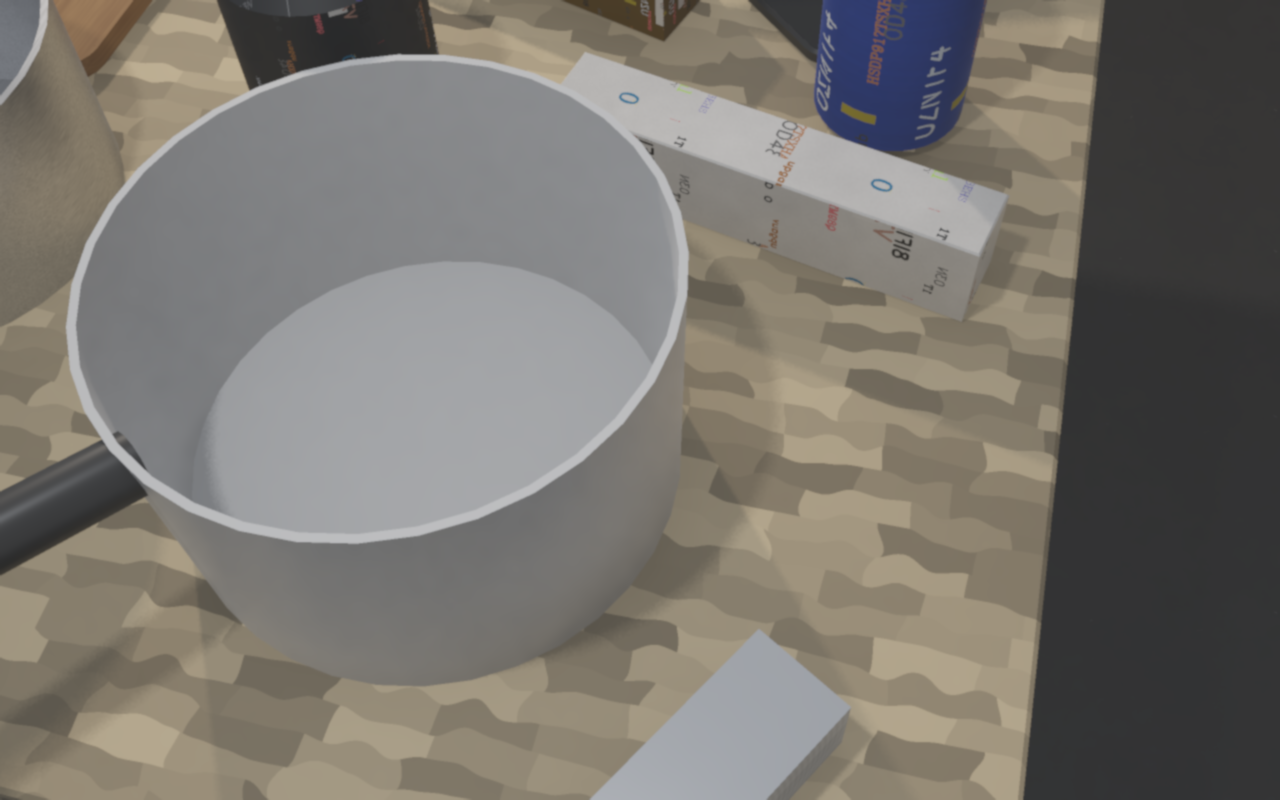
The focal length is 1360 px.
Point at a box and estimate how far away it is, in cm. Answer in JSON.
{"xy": [806, 190], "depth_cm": 54.8}
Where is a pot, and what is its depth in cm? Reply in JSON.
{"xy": [385, 365], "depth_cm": 55.5}
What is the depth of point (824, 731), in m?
0.435
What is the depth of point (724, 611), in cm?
49.5
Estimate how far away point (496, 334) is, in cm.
56.2
